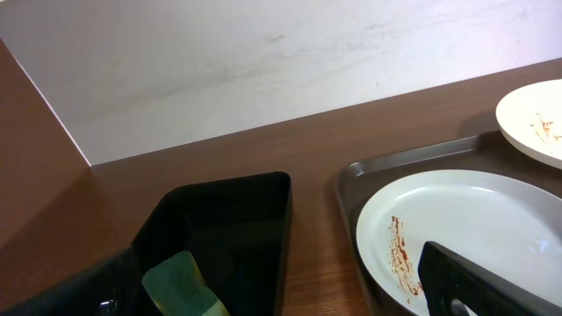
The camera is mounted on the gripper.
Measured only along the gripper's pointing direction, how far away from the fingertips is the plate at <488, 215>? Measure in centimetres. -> 16.1 centimetres.
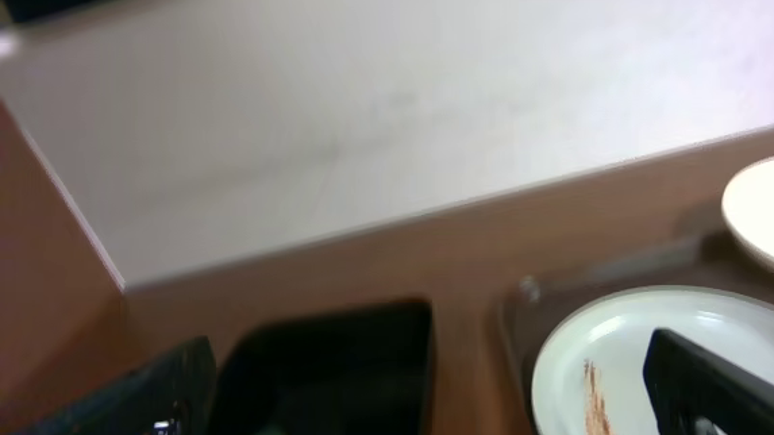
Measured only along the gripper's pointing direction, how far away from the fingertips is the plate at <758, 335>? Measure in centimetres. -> 15.7 centimetres.
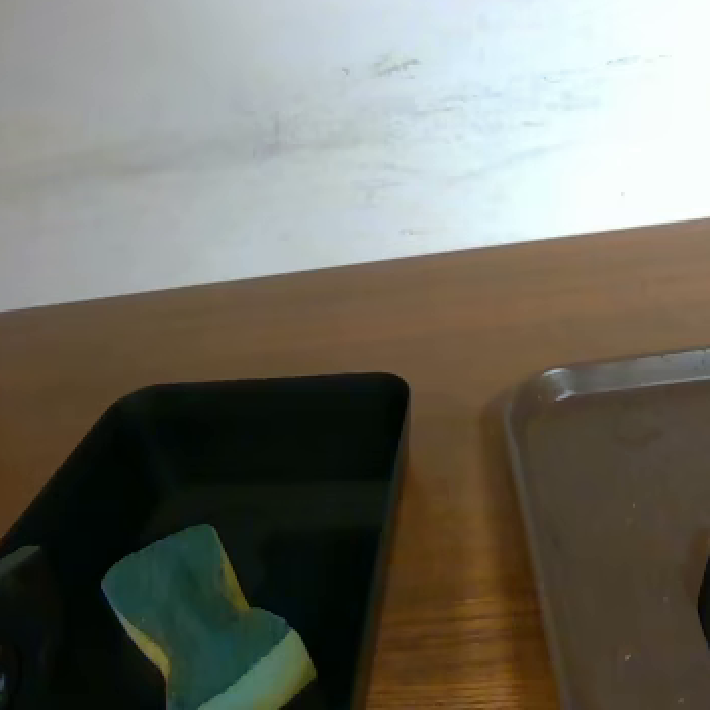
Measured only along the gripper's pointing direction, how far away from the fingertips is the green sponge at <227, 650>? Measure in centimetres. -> 10.3 centimetres.
